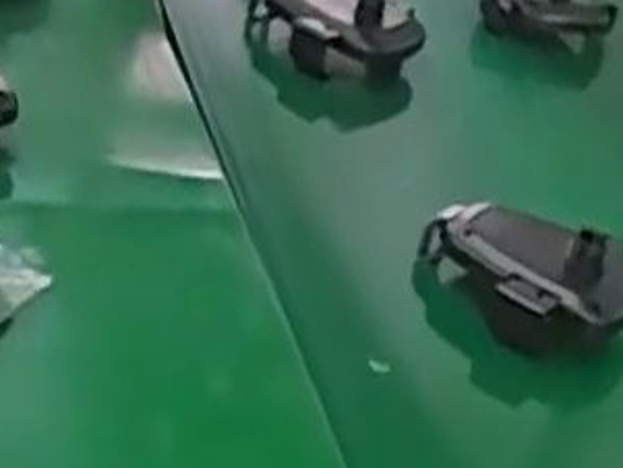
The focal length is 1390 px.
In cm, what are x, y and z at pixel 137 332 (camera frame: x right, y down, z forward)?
(-7.6, 4.4, 61.8)

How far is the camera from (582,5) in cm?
102.6

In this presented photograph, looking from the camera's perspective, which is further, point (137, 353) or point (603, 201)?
point (603, 201)

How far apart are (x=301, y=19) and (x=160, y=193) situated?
254mm

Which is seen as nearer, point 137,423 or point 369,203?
point 137,423

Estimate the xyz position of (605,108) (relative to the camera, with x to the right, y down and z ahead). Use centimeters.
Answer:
(23.3, -9.9, 109.3)

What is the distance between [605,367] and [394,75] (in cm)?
33.5

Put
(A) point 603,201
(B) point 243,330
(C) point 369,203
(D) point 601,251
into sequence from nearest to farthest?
(B) point 243,330 → (D) point 601,251 → (C) point 369,203 → (A) point 603,201

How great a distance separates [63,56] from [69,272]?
244 millimetres

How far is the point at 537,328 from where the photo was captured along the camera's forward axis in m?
0.665

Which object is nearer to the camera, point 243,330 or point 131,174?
point 243,330

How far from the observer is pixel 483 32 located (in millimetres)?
1034

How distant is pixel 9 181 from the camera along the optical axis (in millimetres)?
707

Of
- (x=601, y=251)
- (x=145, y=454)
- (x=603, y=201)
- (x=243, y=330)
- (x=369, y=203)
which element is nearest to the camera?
(x=145, y=454)

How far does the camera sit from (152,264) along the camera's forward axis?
66.6 cm

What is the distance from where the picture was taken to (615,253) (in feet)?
2.294

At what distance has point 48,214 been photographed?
67.2cm

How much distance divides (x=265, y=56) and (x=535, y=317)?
0.350m

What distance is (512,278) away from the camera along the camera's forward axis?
672 millimetres

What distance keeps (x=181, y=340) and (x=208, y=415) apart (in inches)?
1.82

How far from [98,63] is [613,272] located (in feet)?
1.135

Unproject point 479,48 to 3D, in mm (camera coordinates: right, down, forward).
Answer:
(125, -138, 1040)

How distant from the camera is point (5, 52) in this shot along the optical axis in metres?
0.837
